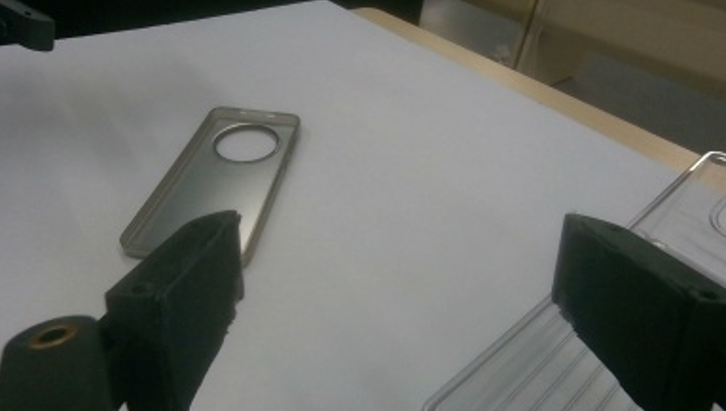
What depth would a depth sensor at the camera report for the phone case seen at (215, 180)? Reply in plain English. That's 0.302m.
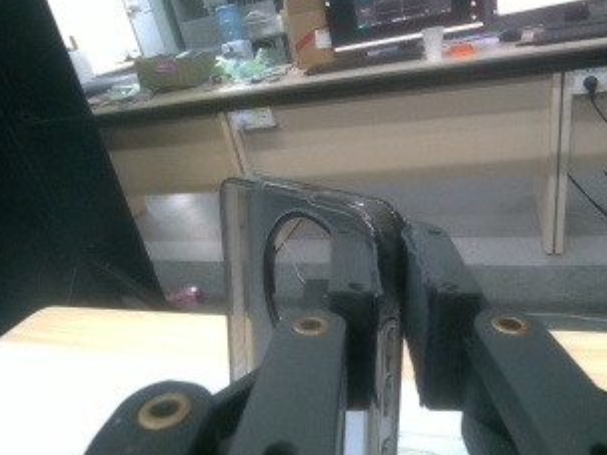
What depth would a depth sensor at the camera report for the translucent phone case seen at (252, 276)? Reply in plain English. That's 0.168m.
